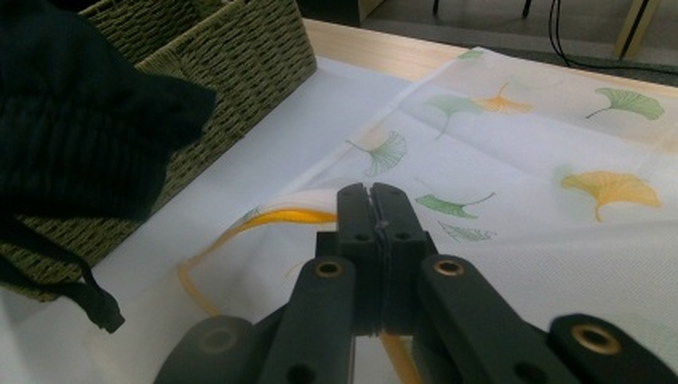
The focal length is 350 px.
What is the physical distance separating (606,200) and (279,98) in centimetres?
33.3

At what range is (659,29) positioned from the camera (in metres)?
1.242

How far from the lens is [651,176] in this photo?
0.248 meters

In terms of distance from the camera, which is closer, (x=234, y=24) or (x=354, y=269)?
(x=354, y=269)

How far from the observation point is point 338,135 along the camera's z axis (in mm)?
359

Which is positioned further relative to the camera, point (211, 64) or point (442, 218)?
point (211, 64)

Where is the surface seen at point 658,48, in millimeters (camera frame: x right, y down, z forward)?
(1102, -492, 1193)

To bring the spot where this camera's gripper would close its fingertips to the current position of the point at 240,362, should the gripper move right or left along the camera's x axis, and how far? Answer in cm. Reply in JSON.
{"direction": "left", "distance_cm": 2.3}

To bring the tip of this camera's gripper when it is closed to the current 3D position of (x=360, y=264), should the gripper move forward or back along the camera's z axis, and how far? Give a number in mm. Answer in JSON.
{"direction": "back", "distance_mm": 31}

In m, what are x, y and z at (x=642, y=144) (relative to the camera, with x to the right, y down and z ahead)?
(0.235, -0.036, 0.266)

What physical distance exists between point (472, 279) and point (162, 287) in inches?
11.70

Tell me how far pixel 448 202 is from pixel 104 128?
0.755 ft

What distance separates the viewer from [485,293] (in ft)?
0.207

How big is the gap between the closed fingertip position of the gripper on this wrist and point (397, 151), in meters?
0.220

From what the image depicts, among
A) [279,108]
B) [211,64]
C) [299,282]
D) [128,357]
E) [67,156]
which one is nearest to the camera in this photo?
[299,282]

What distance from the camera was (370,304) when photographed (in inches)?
3.23

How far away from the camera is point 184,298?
0.930ft

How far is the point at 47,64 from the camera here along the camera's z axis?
12.4 cm

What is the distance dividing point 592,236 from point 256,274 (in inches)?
9.58

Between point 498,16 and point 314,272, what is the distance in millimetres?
1815

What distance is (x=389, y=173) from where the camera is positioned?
12.17 inches

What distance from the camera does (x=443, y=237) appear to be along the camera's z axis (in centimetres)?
25.9

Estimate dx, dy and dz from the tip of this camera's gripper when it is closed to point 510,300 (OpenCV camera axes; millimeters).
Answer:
(101, 63, 109)

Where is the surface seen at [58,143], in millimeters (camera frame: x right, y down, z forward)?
(-100, -17, 123)

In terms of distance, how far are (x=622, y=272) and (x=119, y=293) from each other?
38.4cm

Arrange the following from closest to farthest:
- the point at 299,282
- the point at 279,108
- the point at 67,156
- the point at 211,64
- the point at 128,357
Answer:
the point at 299,282 → the point at 67,156 → the point at 128,357 → the point at 211,64 → the point at 279,108

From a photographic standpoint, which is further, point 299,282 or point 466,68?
point 466,68
